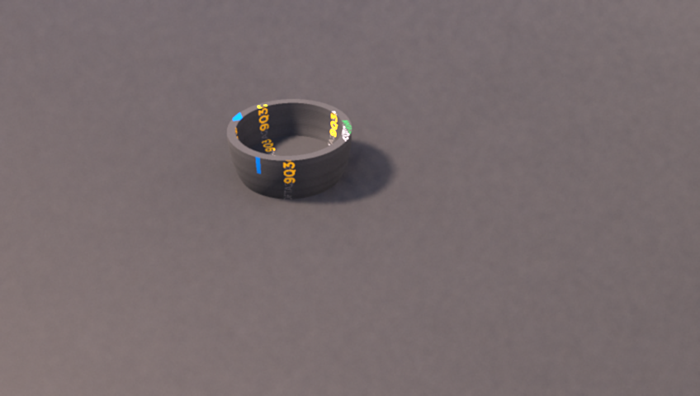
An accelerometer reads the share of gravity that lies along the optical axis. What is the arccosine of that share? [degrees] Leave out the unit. 56
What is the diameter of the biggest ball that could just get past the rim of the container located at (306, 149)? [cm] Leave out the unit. 3.9
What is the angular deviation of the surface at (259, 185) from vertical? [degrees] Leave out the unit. 15
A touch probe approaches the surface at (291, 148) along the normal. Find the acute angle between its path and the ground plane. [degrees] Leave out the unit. 90
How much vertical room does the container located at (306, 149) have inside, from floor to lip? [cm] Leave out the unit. 1.4
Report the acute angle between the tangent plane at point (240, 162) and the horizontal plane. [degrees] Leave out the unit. 85
